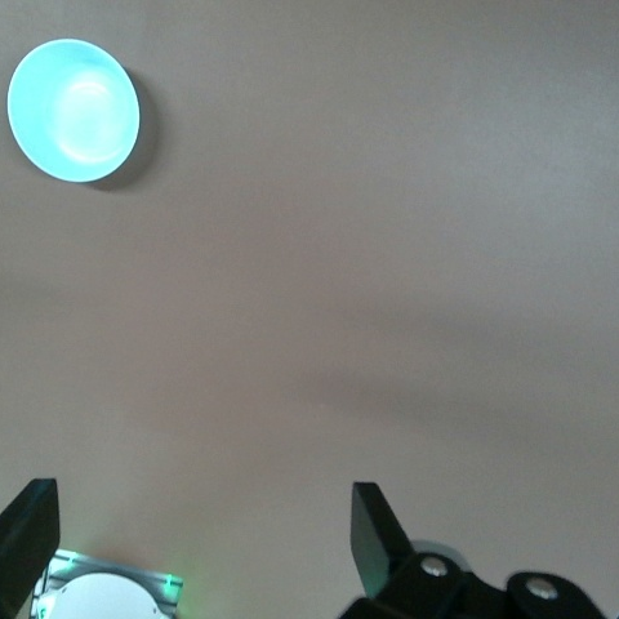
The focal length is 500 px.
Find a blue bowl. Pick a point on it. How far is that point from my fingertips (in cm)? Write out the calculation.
Where the fingertips would meet: at (210, 493), depth: about 16.4 cm
Blue bowl: at (72, 97), depth: about 48.0 cm
Forward = object depth - fingertip depth = 48.0 - 16.4 = 31.6 cm
Right of the fingertips: about -15.4 cm
Down from the fingertips: about -26.7 cm
Distance = sqrt(forward^2 + right^2 + down^2) = sqrt(31.6^2 + (-15.4)^2 + (-26.7)^2) = 44.1 cm
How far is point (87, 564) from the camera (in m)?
0.668
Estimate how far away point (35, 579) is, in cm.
13.6
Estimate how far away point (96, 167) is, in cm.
48.9
